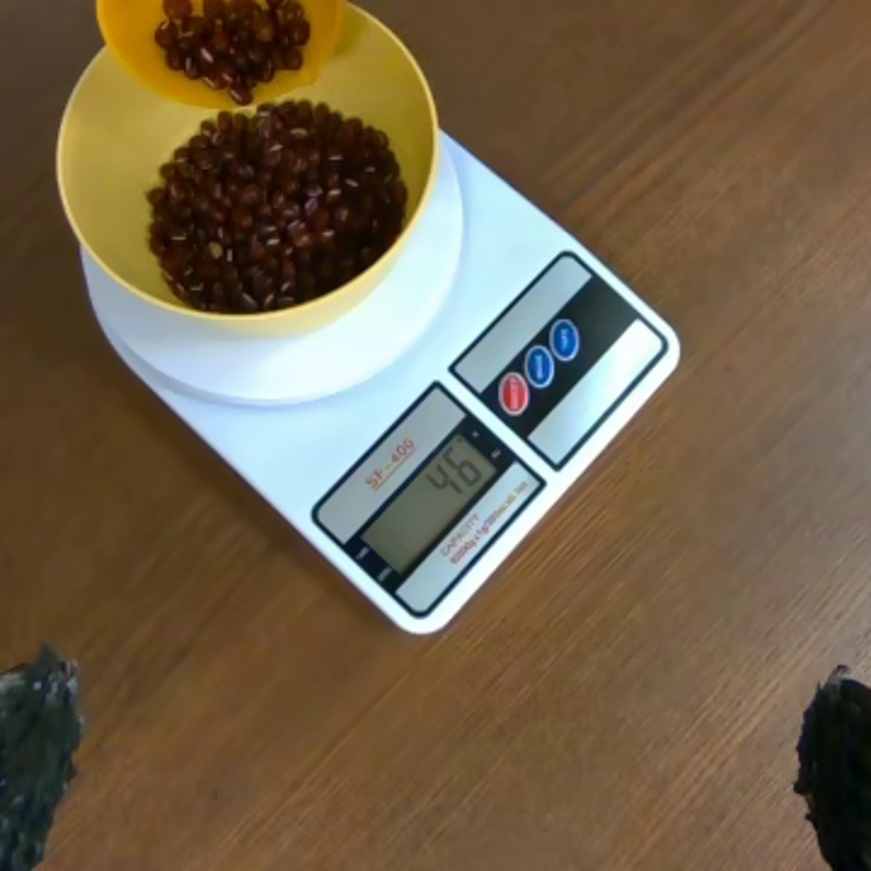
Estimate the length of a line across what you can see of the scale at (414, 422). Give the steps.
Actual span ≈ 15.1 cm
Opposite edges: (237, 470), (504, 183)
Span in the image = sqrt((504 - 237)^2 + (470 - 183)^2) = 392 px
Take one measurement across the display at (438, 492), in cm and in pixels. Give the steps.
Actual span ≈ 5.1 cm
Opposite edges: (382, 555), (477, 451)
Span in the image = sqrt((477 - 382)^2 + (555 - 451)^2) = 141 px
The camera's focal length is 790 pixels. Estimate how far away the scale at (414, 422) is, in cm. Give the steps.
Distance from the camera = focal length * actual span / span in the image = 790 * 15.1 / 392 = 30.4 cm
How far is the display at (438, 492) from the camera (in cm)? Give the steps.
Distance from the camera = focal length * actual span / span in the image = 790 * 5.1 / 141 = 28.6 cm
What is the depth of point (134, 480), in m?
0.30
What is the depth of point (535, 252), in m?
0.30
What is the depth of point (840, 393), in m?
0.31
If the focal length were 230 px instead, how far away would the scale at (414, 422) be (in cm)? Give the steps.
Distance from the camera = focal length * actual span / span in the image = 230 * 15.1 / 392 = 8.9 cm
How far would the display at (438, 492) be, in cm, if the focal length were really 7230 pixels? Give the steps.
Distance from the camera = focal length * actual span / span in the image = 7230 * 5.1 / 141 = 261.5 cm
